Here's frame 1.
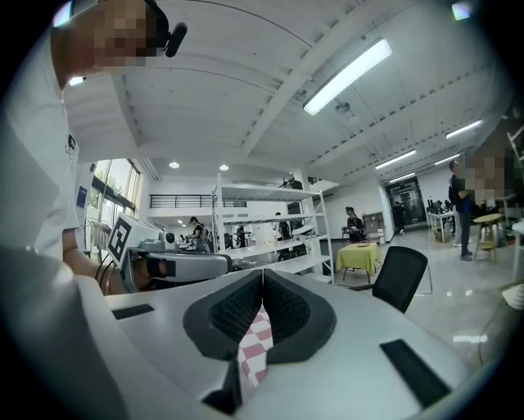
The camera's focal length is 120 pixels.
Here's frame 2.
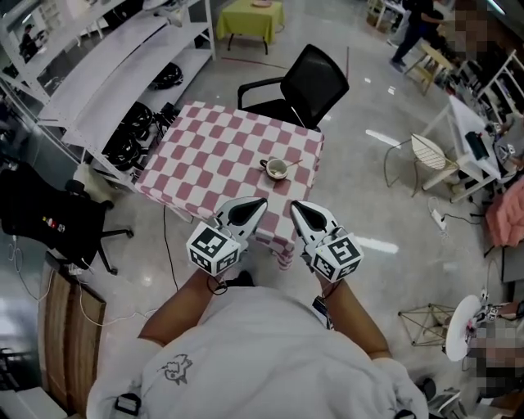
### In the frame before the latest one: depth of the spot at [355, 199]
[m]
4.75 m.

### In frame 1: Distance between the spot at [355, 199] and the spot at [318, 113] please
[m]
4.61 m.

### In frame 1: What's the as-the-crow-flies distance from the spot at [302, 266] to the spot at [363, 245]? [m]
1.46 m.

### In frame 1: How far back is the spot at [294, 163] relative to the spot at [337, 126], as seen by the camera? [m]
1.09 m.

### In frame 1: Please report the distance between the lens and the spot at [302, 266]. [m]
1.87 m.

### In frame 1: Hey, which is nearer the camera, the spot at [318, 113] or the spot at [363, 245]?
The spot at [318, 113].

